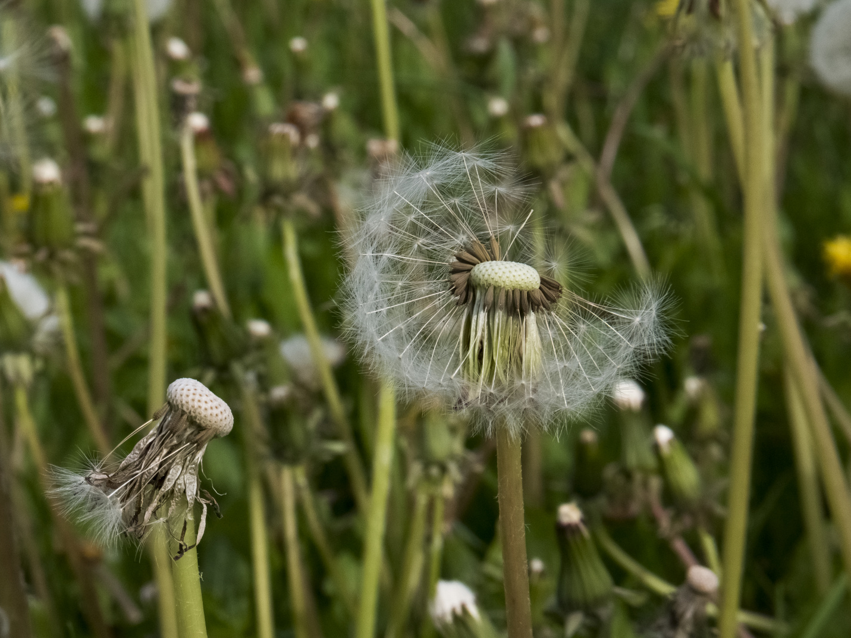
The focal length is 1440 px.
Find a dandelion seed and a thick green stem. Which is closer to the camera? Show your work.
Dandelion seed: at (483, 301), depth ≈ 19.3 cm
Thick green stem: at (322, 364), depth ≈ 30.2 cm
Depths: 19.3 < 30.2
Answer: dandelion seed
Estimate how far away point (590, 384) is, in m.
0.207
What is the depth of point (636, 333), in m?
0.214
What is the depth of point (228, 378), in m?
0.292
